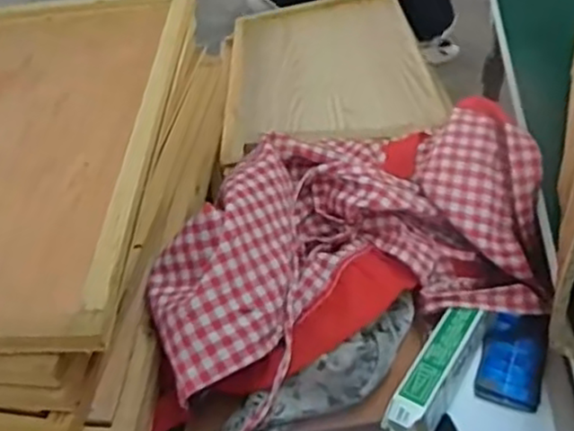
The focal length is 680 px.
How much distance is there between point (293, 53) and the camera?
3.770 ft

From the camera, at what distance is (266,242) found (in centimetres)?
55.9

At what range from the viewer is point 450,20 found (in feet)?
6.839

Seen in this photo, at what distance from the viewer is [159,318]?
53.1 centimetres

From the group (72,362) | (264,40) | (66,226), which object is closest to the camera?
(72,362)

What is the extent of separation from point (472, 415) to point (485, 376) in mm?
37

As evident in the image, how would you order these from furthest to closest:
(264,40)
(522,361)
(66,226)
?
(264,40) → (522,361) → (66,226)

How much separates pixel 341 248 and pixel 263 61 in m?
0.582

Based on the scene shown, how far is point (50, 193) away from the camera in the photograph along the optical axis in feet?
1.868

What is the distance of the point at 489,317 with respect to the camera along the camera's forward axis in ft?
2.056

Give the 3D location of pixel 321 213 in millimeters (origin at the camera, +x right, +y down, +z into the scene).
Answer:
(32, -3, 666)

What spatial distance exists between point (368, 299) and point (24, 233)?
0.289 meters

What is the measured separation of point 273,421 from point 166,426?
0.085 meters

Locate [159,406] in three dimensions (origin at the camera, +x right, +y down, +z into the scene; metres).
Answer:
(-0.104, 0.151, 0.556)

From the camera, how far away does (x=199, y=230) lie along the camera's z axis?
54.5cm

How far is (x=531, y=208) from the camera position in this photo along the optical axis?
2.103 ft

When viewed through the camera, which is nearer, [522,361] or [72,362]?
[72,362]

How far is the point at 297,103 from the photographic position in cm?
101.3

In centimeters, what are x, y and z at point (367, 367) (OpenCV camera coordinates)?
(6.4, 12.2, 57.7)

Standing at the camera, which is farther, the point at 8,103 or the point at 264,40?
the point at 264,40

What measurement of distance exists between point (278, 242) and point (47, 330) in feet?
0.657

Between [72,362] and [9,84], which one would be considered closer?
[72,362]

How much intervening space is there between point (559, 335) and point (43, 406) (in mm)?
364
